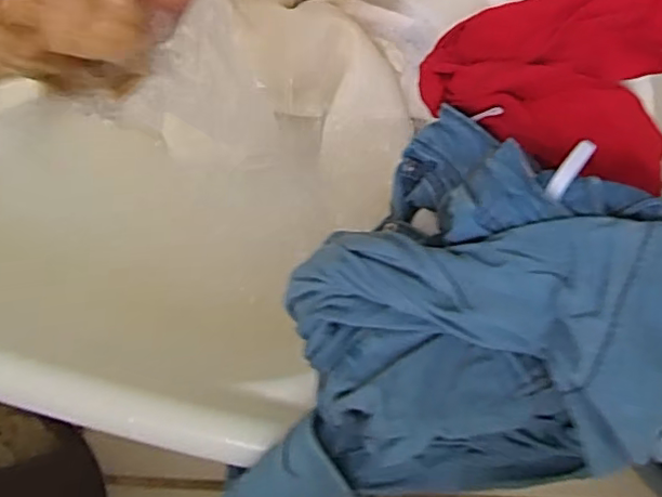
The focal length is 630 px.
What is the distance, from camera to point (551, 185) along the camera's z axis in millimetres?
321

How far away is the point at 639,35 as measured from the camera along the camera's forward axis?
366mm

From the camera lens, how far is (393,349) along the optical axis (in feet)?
1.142

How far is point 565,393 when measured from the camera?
30.1 centimetres

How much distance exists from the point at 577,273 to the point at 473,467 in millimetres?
151

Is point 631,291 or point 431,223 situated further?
point 431,223

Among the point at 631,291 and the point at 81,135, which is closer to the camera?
the point at 631,291

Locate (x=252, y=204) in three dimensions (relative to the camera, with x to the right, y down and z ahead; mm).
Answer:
(-67, -43, 597)

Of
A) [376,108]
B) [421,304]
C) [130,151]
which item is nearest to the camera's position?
[421,304]

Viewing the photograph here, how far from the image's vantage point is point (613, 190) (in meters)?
0.319

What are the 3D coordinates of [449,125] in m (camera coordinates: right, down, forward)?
(0.081, -0.084, 0.416)

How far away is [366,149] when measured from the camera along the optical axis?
22.07 inches

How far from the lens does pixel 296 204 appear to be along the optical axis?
58.6 centimetres

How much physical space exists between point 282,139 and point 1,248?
0.863ft

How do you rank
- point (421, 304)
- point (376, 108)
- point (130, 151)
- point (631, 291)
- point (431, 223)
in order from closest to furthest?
point (631, 291), point (421, 304), point (431, 223), point (376, 108), point (130, 151)

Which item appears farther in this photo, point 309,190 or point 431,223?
point 309,190

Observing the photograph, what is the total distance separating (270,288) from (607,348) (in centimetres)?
34.4

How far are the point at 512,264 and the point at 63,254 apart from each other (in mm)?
448

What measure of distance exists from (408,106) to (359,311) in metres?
0.270

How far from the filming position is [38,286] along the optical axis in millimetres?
616

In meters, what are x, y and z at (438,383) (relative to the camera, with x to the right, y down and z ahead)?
(0.058, 0.068, 0.337)

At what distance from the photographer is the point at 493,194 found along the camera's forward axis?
33.5 cm

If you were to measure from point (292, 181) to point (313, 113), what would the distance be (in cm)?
6.5
